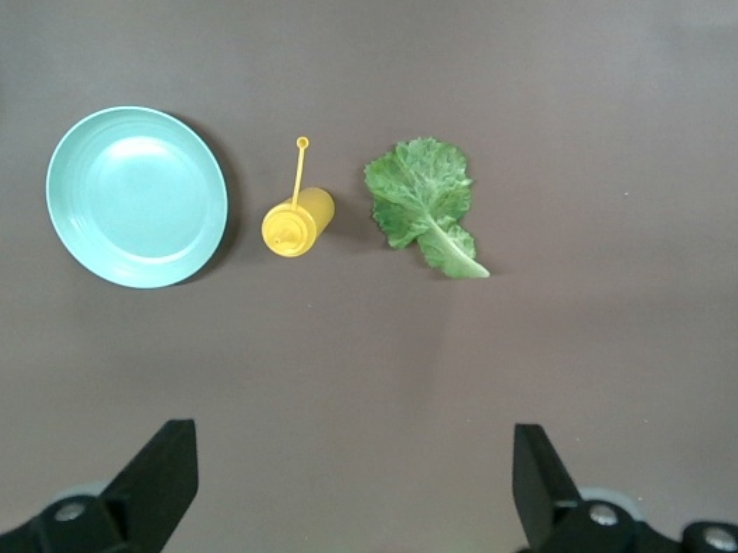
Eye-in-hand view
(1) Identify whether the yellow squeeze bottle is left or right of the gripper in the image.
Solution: Left
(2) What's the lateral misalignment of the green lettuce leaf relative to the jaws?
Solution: Right 42 millimeters
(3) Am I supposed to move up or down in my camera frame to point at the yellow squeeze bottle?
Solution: Up
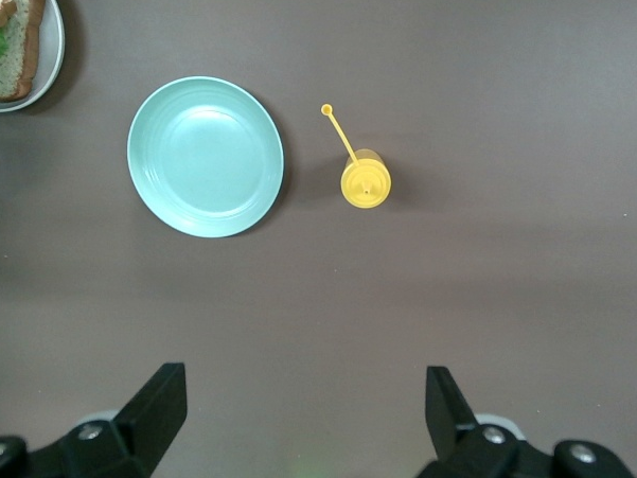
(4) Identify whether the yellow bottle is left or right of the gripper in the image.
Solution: Right
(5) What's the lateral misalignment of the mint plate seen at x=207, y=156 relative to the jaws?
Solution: Left 153 millimeters
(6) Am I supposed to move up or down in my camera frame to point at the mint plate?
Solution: Up
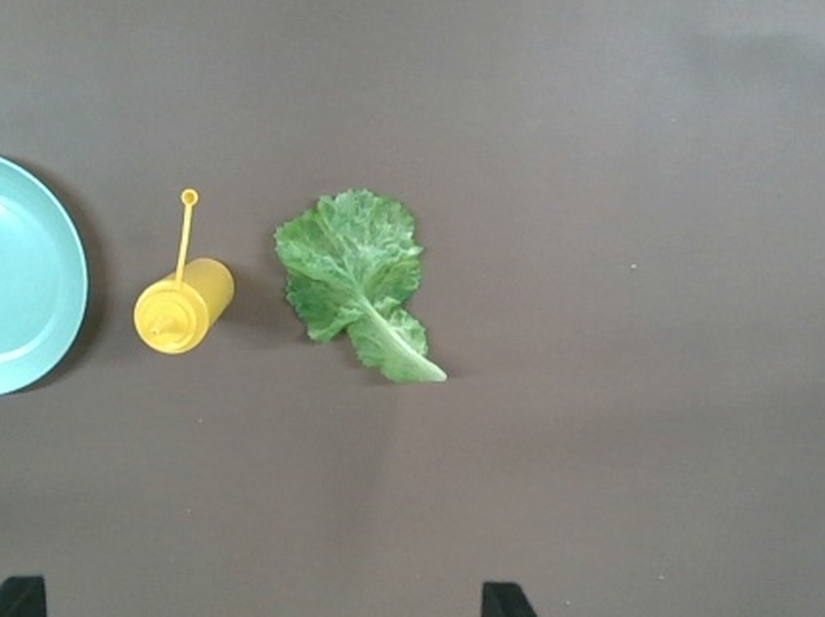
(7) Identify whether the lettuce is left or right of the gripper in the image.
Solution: Right
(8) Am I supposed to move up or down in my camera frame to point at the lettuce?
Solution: Up
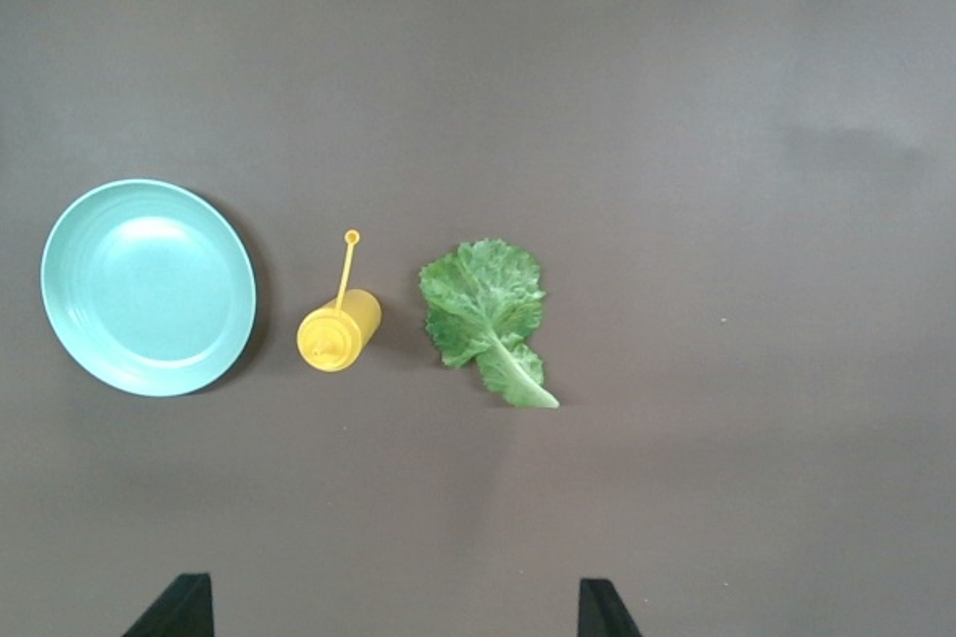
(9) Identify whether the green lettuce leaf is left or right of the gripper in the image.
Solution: Right
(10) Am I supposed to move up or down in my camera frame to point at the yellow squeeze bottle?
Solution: Up
